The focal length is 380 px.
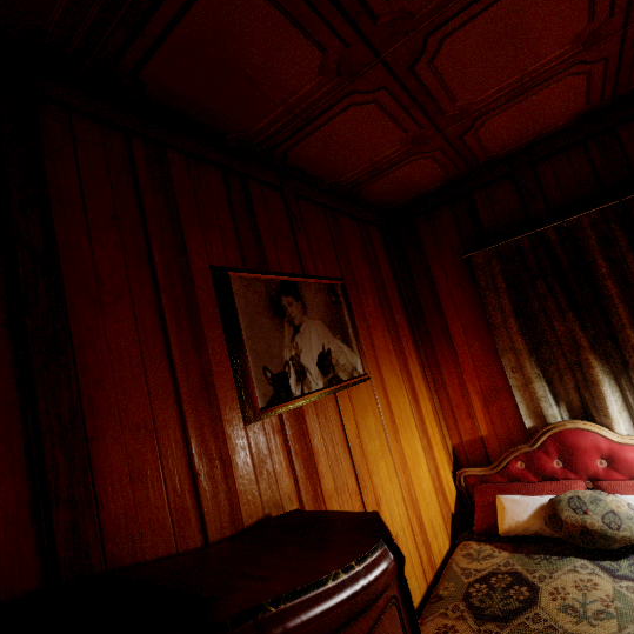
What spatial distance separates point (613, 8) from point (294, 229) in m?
1.64

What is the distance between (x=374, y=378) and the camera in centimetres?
235

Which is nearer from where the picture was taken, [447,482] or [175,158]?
[175,158]

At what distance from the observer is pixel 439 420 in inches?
118

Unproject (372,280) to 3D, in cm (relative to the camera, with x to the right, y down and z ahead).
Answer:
(39, -26, 274)

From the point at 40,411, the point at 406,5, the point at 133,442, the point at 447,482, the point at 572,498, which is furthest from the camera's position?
the point at 447,482

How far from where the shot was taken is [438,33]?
4.81 ft

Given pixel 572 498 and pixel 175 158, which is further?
pixel 572 498

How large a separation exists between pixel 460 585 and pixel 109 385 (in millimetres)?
2081

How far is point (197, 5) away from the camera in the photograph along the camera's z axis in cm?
110

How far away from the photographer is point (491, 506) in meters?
2.55

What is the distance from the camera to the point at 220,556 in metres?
1.04

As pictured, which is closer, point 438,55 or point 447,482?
point 438,55

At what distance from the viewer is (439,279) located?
3.08 m

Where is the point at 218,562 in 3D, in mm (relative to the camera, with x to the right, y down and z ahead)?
(-258, 637, 973)

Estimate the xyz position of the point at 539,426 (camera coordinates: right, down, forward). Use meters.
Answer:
(1.50, 0.74, 2.63)

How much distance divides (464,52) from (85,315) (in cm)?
179

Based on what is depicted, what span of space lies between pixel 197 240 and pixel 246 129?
0.62 m

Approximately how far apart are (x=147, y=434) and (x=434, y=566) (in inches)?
79.6

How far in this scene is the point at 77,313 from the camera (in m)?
1.03

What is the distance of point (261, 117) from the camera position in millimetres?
1650

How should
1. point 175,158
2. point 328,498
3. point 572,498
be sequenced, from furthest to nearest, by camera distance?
point 572,498
point 328,498
point 175,158

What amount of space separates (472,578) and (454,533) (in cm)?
56
